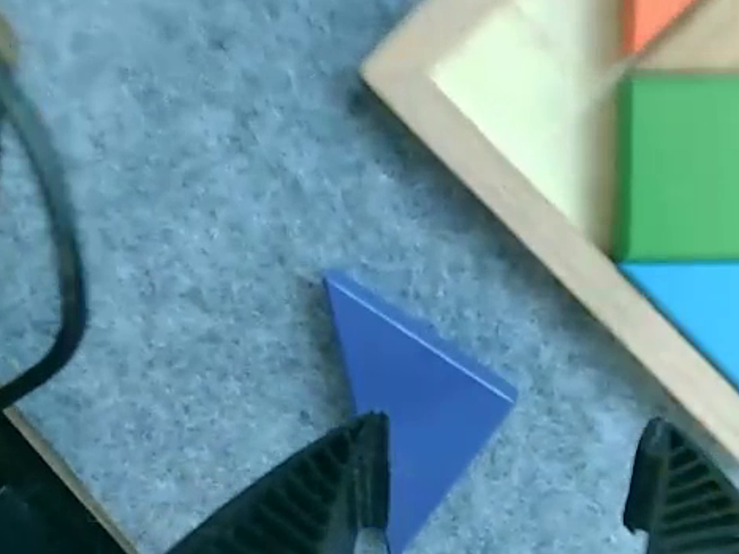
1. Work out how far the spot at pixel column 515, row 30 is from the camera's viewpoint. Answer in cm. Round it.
about 14 cm
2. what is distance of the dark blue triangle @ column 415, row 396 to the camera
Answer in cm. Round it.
about 14 cm
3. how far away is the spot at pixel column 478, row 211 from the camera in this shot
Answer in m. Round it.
about 0.14 m
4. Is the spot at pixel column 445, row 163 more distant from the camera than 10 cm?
yes
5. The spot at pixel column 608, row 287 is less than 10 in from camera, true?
yes
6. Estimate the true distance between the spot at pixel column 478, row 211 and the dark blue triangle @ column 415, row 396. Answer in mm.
about 40 mm
